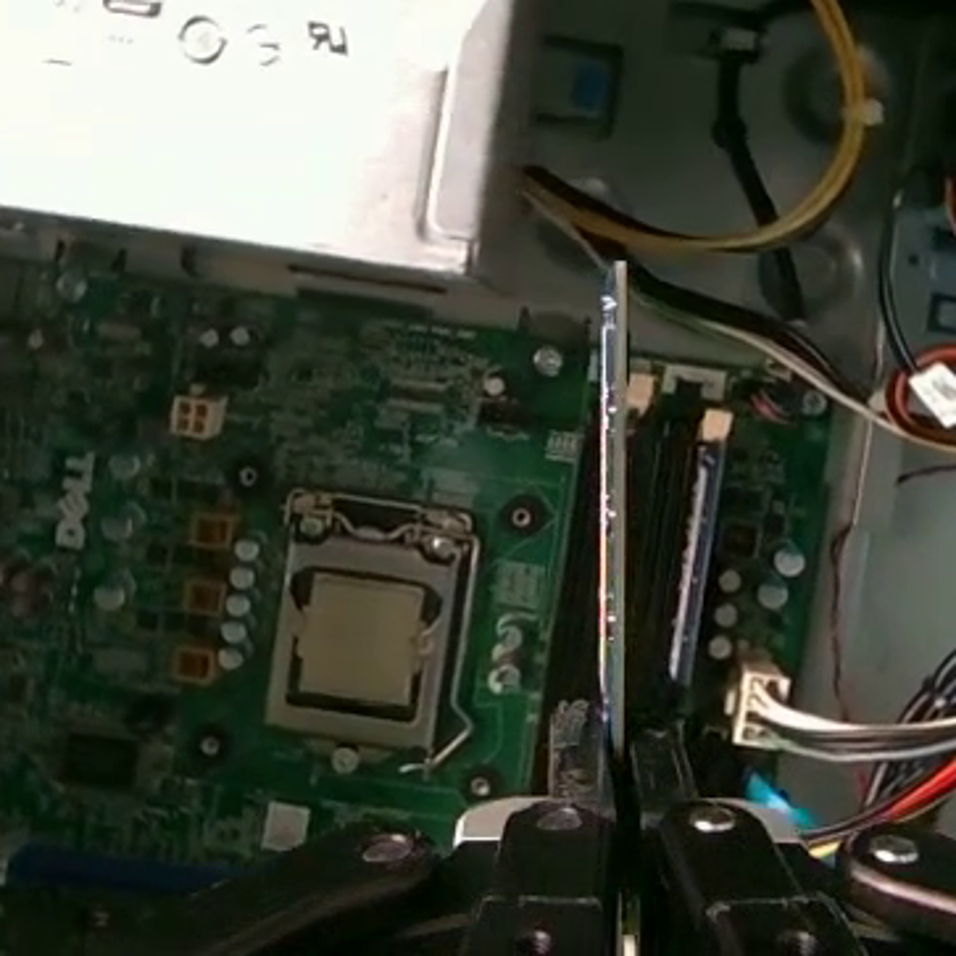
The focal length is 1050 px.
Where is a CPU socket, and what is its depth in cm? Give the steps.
Pixel: (377, 599)
Edge pixels: (365, 742), (390, 501)
Apparent span = √((390 − 365)² + (742 − 501)²) = 242 px
True span ≈ 6.5 cm
Depth = focal length × true span ÷ apparent span = 1050 × 6.5 ÷ 242 = 28.2 cm
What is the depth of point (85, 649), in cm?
28.7
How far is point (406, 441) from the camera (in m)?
0.287
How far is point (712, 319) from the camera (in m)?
0.283
